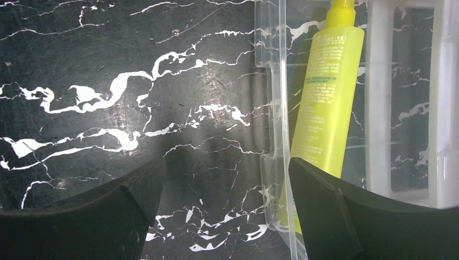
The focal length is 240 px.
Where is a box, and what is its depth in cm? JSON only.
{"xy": [402, 164], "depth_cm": 25.9}
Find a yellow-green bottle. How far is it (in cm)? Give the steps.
Position in the image: (332, 70)
Edges: (305, 82), (354, 90)
Apparent span = √((354 - 305)² + (90 - 82)²) = 50 px
True span ≈ 3.9 cm
Depth = focal length · true span / apparent span = 240 · 3.9 / 50 = 18.7 cm
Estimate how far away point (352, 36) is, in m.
0.18
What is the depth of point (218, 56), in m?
0.21
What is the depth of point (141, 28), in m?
0.20
